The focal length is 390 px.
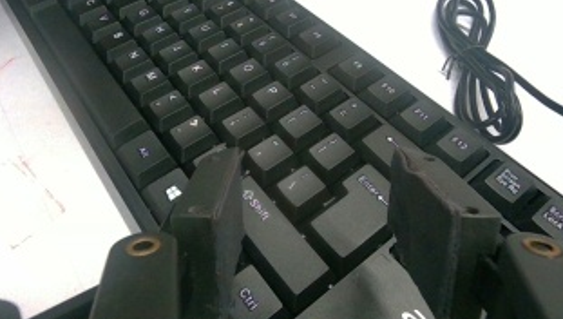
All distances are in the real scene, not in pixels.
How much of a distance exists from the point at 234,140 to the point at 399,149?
75 millimetres

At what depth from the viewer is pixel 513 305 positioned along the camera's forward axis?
0.062m

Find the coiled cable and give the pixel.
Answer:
(480,67)

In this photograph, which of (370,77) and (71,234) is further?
(370,77)

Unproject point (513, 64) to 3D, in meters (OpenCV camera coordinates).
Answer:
(0.127, -0.052, 0.215)

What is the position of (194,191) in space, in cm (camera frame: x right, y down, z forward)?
(-1.8, 0.7, 8.1)

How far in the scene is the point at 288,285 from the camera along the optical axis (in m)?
0.123

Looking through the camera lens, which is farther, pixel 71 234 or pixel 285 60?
pixel 285 60

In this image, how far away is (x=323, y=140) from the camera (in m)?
0.154

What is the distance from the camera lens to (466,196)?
0.076 metres

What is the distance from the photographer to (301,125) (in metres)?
0.158

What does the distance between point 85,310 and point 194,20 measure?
170 millimetres

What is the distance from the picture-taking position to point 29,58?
0.714 feet

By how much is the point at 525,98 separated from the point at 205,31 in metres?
0.165

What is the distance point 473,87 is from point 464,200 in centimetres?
14.1

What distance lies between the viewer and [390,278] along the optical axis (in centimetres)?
12.7

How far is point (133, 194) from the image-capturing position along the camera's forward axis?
14.9cm
